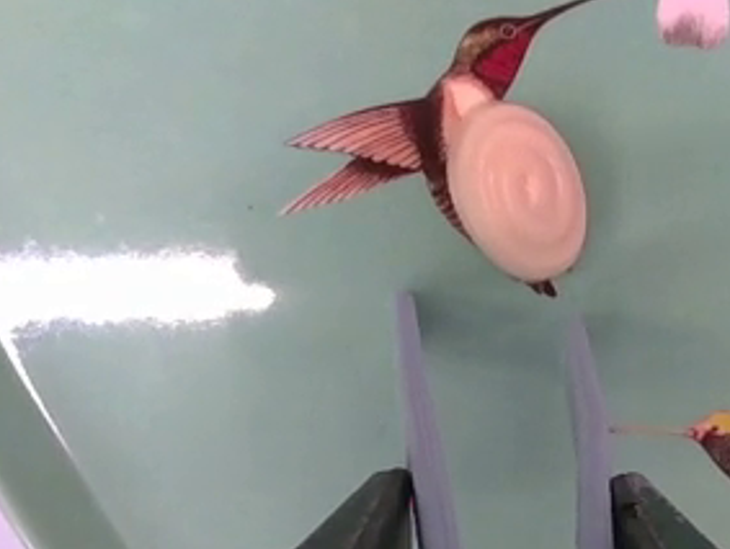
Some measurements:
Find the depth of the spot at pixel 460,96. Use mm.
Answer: about 217 millimetres
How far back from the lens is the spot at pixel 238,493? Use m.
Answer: about 0.214 metres
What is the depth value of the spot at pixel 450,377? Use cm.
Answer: about 21.6 centimetres
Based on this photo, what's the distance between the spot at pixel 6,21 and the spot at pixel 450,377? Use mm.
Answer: about 112 millimetres
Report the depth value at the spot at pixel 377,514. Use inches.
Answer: about 4.7 inches
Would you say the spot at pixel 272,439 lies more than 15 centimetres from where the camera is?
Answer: yes
